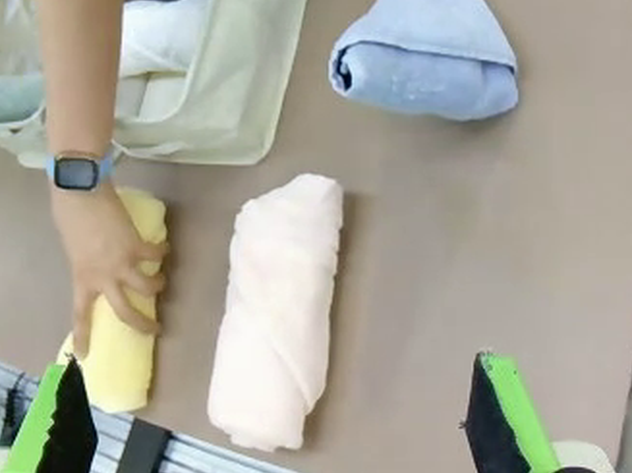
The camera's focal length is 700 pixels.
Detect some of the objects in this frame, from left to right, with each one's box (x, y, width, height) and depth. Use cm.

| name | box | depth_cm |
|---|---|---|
| smartwatch | [46, 151, 68, 40] | 61.5 |
| white rolled towel | [209, 174, 133, 278] | 56.9 |

